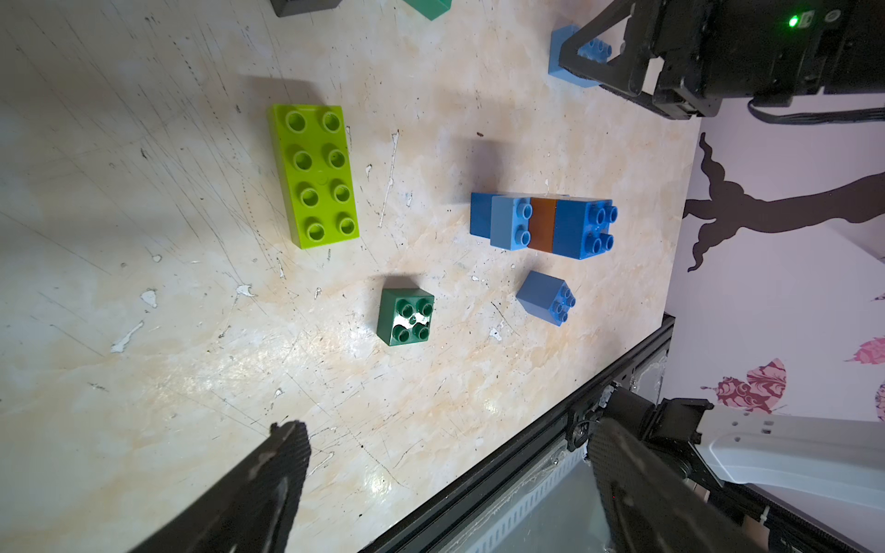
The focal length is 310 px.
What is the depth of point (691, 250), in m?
0.647
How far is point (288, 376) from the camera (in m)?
0.183
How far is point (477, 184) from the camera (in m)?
0.247
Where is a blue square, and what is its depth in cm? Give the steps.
Pixel: (545, 296)
Edge pixels: (521, 286), (570, 307)
Size in pixels = sqrt((570 - 521)**2 + (307 - 286)**2) = 53 px
True size ~ 5.0 cm
Distance = focal length * true size / size in pixels = 310 * 5.0 / 53 = 29.2 cm
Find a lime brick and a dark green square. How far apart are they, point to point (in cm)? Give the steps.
Lime brick: at (309, 137), depth ~ 14.8 cm
Dark green square: at (404, 302), depth ~ 20.0 cm
Offset across the image ~ 8.9 cm
Depth offset = 20.0 - 14.8 = 5.2 cm
Distance = sqrt(offset across the image**2 + depth offset**2) = sqrt(8.9**2 + 5.2**2) = 10.3 cm
